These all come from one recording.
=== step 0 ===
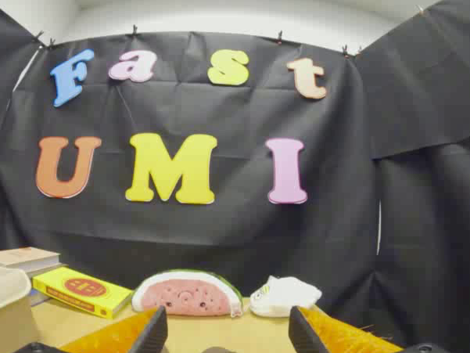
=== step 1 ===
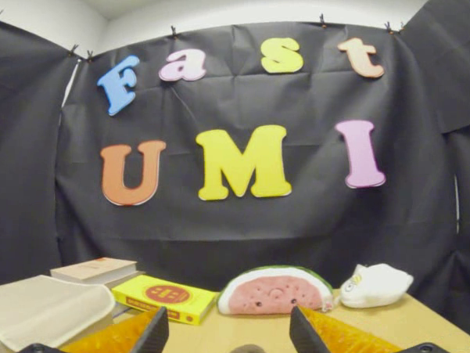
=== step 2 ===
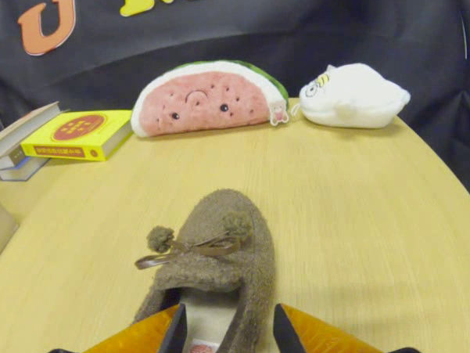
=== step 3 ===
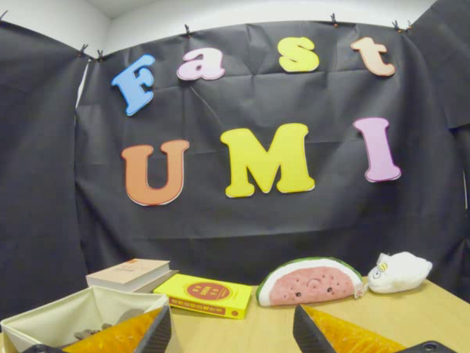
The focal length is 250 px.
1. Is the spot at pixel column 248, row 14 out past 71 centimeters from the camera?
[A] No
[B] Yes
B
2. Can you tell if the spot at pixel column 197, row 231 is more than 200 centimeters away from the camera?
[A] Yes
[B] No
B
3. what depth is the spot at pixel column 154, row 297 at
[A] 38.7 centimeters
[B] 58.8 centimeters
A
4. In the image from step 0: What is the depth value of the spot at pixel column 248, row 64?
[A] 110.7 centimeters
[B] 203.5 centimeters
A
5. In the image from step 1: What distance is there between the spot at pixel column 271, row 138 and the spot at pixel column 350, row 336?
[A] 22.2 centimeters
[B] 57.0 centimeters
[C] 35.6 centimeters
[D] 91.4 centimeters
D
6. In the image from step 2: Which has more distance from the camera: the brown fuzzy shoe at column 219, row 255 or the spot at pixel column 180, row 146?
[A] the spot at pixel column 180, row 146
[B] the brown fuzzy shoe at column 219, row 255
A
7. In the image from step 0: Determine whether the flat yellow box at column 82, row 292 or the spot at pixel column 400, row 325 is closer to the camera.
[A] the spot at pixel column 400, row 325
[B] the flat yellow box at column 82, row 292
B
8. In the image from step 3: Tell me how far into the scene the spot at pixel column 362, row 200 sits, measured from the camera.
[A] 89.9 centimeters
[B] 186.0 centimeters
A
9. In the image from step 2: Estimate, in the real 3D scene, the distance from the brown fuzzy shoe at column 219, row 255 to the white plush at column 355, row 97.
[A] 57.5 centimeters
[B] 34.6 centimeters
B
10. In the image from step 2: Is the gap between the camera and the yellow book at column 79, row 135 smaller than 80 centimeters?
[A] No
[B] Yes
B
